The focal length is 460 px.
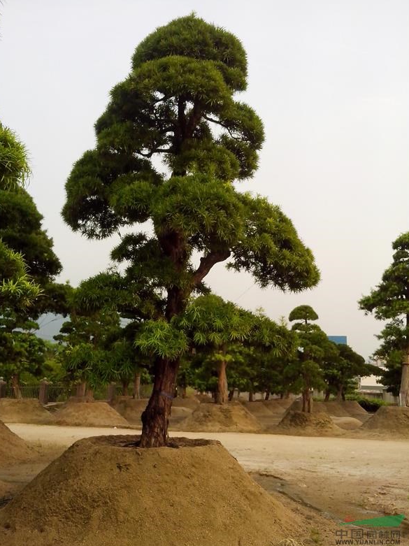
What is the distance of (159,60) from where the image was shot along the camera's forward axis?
226 inches

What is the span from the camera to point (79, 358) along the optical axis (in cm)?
503

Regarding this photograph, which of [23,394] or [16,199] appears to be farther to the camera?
[23,394]

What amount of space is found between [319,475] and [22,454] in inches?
228

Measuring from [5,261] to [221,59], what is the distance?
392cm

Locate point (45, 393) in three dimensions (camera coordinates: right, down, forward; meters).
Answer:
(-9.00, 6.82, 25.80)

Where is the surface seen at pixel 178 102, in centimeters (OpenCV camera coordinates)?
(-35, -228, 611)

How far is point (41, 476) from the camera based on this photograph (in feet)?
16.2

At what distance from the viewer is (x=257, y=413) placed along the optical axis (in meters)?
25.5

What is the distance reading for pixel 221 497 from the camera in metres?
4.49

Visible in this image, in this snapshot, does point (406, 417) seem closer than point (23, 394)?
Yes

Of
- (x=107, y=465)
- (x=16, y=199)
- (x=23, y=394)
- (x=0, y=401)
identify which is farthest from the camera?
(x=23, y=394)

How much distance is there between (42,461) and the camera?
29.5 ft

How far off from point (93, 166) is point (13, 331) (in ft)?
51.8

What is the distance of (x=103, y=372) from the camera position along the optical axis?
4.95 meters

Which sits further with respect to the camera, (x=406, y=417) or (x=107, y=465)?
(x=406, y=417)

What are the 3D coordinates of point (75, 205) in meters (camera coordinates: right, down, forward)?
(-1.68, -0.88, 5.93)

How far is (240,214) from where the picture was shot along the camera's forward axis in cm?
499

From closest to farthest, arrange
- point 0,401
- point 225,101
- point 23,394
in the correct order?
point 225,101, point 0,401, point 23,394

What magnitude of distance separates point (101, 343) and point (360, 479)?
5.02 metres

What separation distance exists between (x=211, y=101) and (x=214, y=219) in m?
1.88

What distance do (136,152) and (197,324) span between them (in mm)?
2640

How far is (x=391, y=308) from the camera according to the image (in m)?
16.2
